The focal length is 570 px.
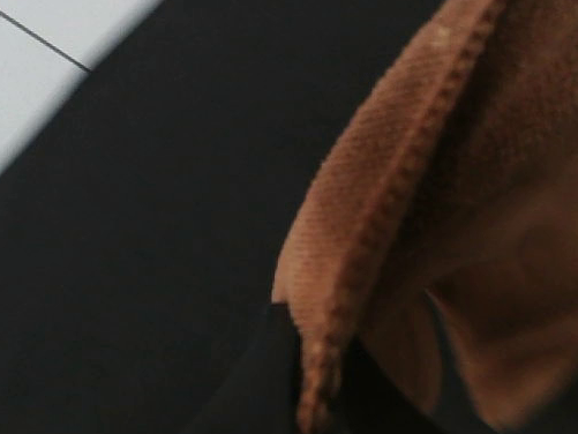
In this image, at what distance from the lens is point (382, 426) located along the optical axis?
0.245 ft

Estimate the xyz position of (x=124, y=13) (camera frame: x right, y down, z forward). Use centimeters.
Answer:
(-21.5, -26.6, 74.2)

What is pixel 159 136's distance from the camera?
0.63 m

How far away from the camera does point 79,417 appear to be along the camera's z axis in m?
0.55

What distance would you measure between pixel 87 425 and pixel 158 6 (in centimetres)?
49.8

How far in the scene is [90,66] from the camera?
770 millimetres

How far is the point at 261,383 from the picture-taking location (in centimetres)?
8.6

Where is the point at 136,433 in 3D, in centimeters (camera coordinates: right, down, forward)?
(-13.1, 18.6, 50.4)

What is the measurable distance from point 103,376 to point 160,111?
289mm

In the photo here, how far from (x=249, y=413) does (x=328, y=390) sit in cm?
1.3

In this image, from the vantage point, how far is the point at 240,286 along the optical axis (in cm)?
50.0

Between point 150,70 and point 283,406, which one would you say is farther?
point 150,70

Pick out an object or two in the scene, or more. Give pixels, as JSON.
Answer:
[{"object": "towel", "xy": [500, 174]}]

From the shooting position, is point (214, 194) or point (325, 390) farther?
point (214, 194)

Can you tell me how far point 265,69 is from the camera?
0.58 meters

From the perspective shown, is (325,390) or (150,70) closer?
(325,390)

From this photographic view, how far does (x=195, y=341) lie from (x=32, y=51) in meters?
0.46

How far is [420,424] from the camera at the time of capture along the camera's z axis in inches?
2.97
